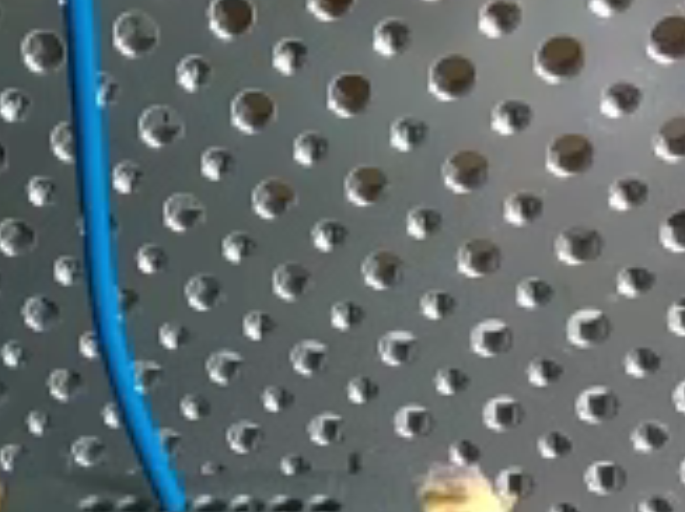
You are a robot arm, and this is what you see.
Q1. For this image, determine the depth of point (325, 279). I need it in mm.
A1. 277mm

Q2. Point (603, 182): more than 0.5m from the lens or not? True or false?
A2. false

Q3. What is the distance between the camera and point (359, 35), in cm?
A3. 25.2cm

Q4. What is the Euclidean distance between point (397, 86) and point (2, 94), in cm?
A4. 8.2cm

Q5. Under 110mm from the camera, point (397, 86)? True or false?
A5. false

